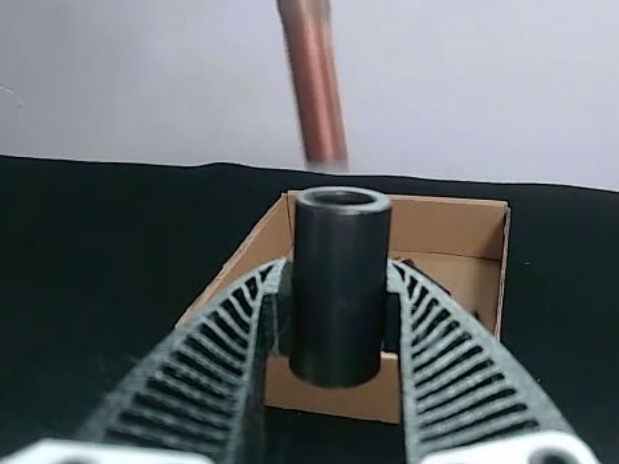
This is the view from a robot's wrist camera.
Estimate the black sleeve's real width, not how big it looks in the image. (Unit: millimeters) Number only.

21

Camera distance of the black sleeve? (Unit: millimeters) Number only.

115

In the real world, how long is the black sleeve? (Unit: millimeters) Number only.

40

